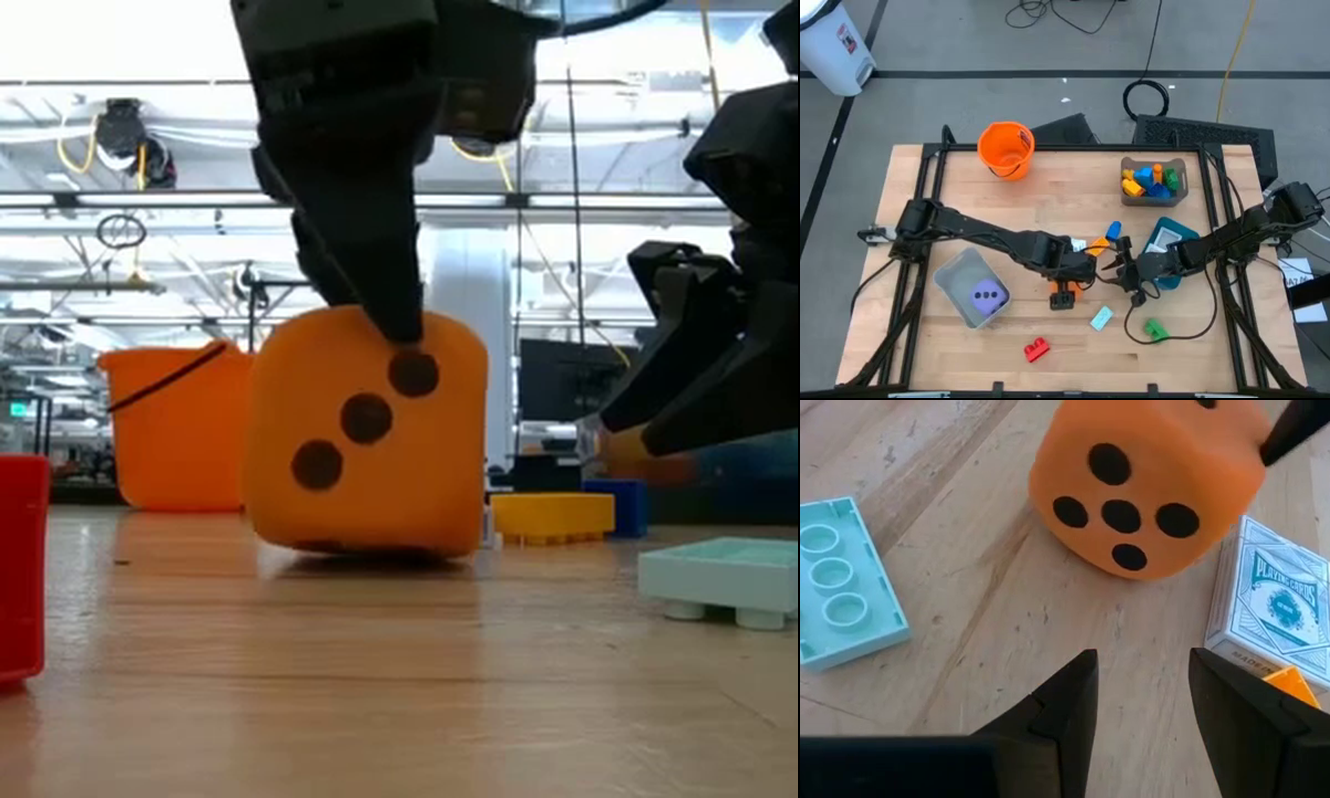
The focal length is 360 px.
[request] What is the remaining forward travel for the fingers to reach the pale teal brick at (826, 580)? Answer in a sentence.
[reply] Along the tool axis, the pale teal brick at (826, 580) sits beyond the tool tip by 2.6 centimetres.
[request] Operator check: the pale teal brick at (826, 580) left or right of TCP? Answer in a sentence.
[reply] To center on the pale teal brick at (826, 580), the arm must translate left.
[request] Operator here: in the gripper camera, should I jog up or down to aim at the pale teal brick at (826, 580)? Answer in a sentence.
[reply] Per the wrist feed, pointing the jaws at the pale teal brick at (826, 580) needs a move up.
